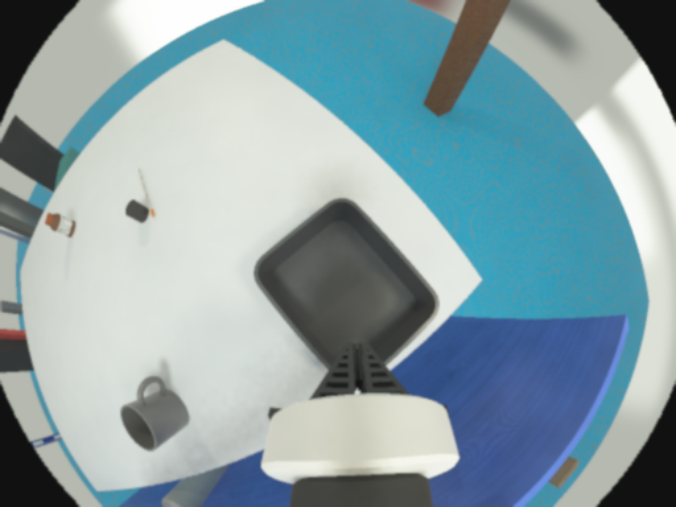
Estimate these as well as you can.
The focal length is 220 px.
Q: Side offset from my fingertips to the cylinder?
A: Left by 34.2 centimeters.
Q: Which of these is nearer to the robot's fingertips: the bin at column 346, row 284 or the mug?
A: The bin.
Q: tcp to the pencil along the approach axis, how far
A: 19.8 centimeters.
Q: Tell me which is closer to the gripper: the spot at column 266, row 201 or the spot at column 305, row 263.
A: The spot at column 305, row 263.
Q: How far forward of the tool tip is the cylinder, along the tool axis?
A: 15.3 centimeters.
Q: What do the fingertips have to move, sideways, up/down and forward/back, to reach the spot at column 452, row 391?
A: Right by 14.4 centimeters / down by 15.8 centimeters / forward by 4.5 centimeters.
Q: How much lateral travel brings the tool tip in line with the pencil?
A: Left by 36.1 centimeters.
